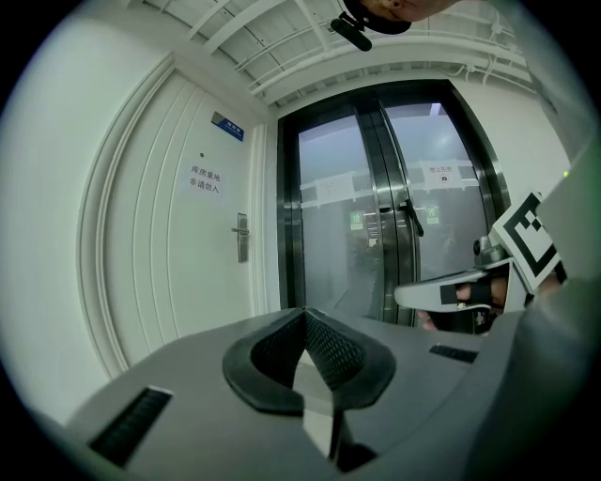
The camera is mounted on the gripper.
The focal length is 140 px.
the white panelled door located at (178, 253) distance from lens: 21.9 in
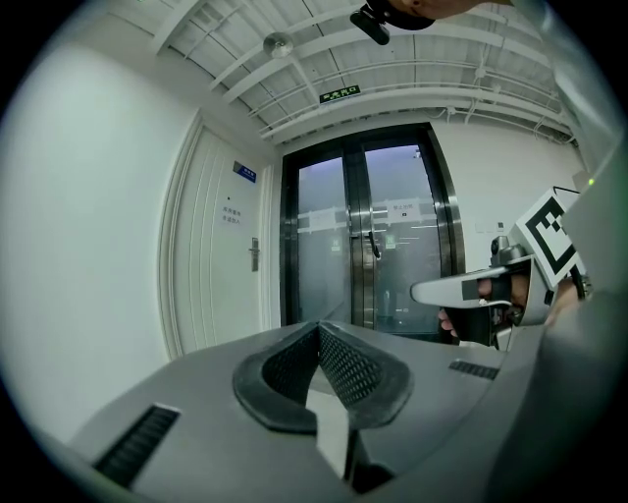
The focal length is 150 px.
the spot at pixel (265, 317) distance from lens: 55.8 in
